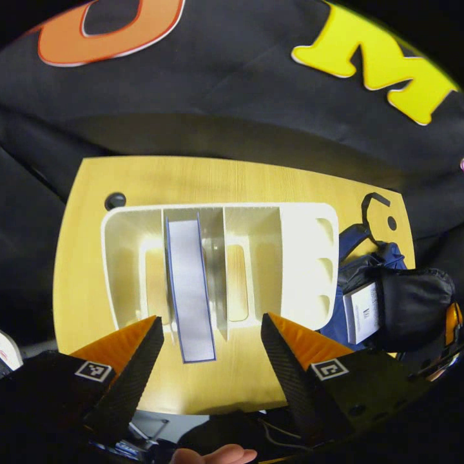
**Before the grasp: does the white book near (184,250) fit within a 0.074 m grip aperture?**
yes

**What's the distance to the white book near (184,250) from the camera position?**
The camera is 0.179 m from the white book near (184,250).

